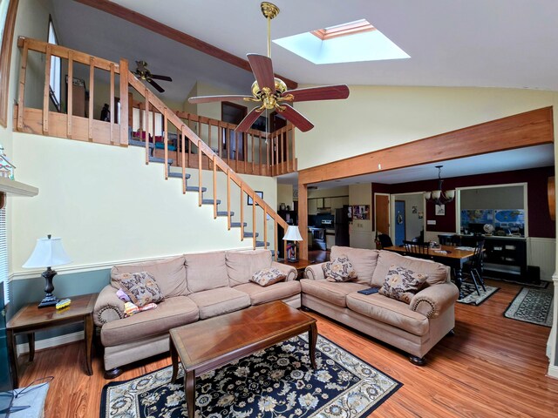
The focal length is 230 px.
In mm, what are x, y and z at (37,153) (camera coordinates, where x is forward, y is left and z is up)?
(2619, 2687, 617)

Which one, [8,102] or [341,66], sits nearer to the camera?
[8,102]

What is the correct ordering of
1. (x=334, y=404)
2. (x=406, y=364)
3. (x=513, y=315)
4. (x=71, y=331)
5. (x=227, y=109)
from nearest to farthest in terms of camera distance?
(x=334, y=404) → (x=406, y=364) → (x=71, y=331) → (x=513, y=315) → (x=227, y=109)

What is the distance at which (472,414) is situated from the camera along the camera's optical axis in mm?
1704

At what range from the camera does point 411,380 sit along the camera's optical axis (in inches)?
81.0

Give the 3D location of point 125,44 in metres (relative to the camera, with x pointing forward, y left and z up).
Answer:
(5.00, 3.27, 3.49)

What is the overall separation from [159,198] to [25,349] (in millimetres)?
2085

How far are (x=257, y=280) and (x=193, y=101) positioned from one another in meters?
2.42

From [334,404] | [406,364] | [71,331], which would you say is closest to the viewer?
[334,404]

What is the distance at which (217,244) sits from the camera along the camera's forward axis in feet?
12.4

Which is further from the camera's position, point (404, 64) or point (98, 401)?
point (404, 64)

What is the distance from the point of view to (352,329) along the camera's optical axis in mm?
2990

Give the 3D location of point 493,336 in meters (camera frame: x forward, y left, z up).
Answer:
(2.75, -2.51, -1.50)

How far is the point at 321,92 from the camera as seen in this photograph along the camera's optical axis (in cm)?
207

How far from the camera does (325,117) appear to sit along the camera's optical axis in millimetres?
4578

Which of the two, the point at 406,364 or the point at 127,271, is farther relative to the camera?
the point at 127,271

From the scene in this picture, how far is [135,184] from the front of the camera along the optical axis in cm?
318

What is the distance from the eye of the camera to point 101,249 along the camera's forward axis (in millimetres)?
2922

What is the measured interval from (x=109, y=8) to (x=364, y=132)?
4155 millimetres

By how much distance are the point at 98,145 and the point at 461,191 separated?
7.70 m

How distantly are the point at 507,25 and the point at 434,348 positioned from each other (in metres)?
2.86

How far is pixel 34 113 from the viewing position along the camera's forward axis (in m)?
2.61

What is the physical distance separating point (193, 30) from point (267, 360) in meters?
4.55
